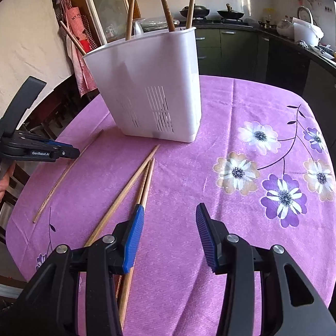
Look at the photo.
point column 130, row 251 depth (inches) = 3.0
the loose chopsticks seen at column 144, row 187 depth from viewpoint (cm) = 20.3
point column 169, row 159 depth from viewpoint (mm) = 225
